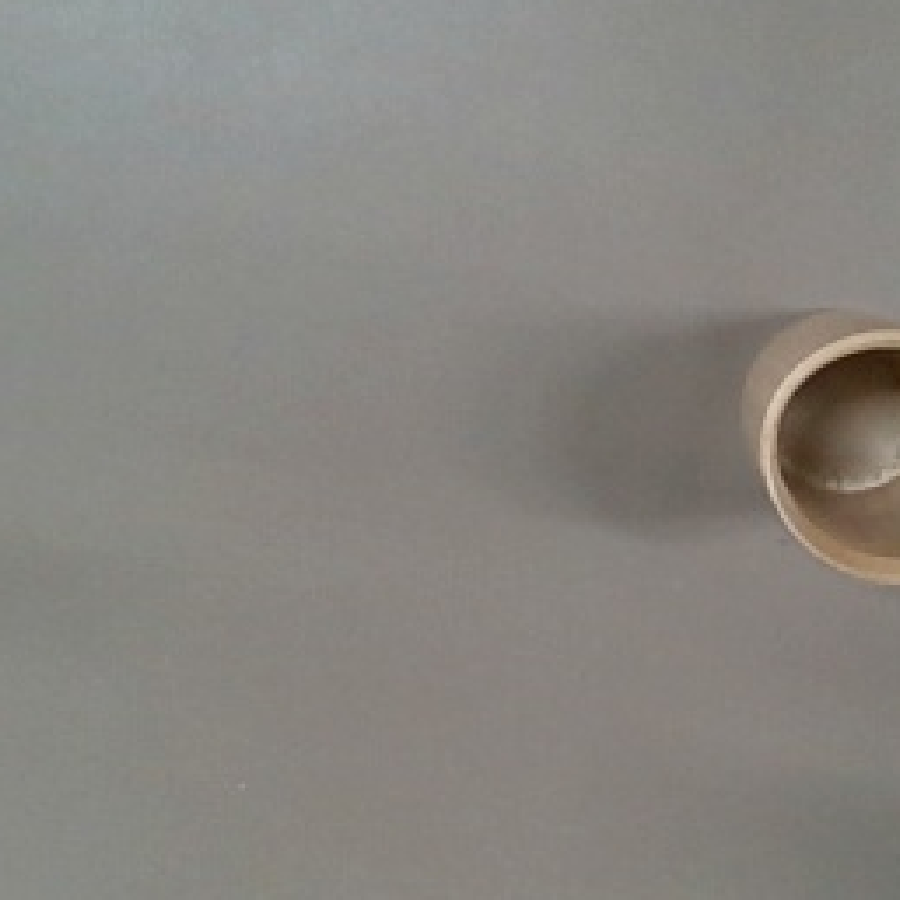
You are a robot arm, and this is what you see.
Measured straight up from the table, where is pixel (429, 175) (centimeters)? 0.0 cm.
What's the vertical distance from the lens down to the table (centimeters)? 54.9 cm.
